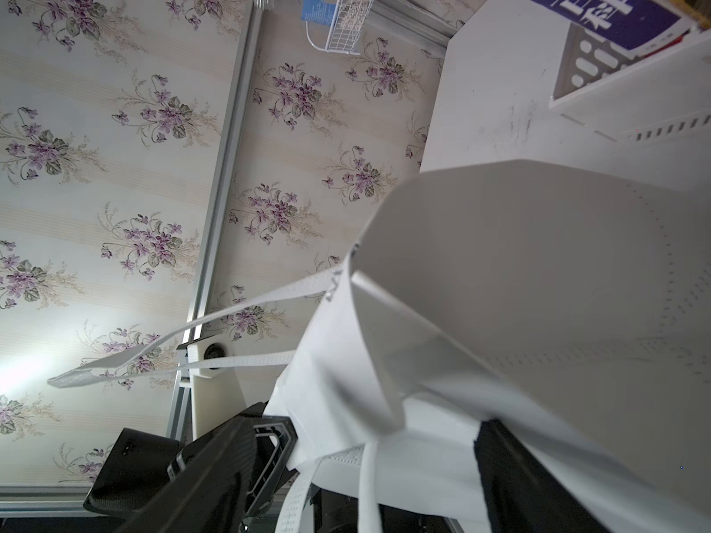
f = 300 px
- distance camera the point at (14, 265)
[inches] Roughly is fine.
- 21 in.
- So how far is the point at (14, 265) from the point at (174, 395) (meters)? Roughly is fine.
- 0.35 m.
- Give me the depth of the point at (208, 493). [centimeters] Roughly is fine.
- 8 cm.
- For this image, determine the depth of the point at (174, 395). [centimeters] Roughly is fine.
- 59 cm.
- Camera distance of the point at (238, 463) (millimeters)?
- 95 mm.
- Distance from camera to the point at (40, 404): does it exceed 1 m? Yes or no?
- No.
